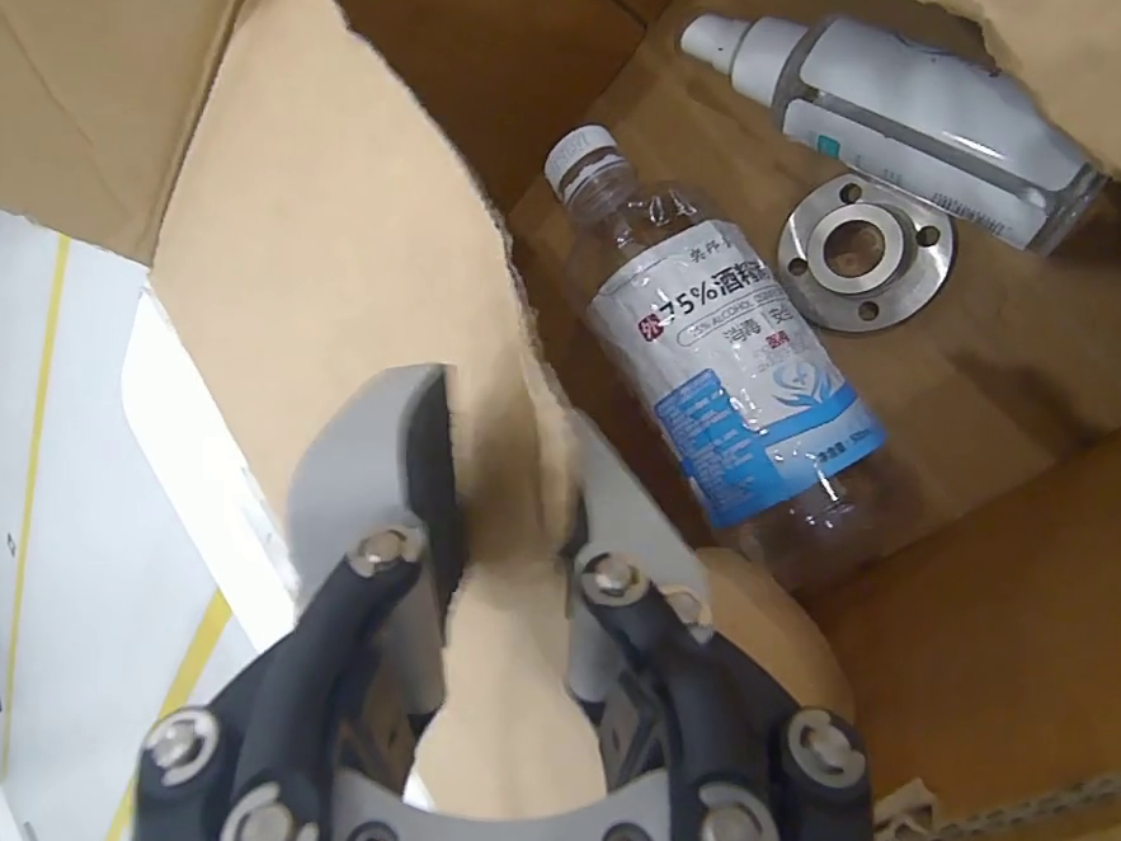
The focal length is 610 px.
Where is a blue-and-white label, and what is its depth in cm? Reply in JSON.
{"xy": [757, 412], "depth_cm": 19.2}
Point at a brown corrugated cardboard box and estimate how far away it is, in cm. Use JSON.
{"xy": [164, 6], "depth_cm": 15.6}
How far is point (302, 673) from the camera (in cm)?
7.4
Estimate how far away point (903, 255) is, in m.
0.203
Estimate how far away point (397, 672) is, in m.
0.090
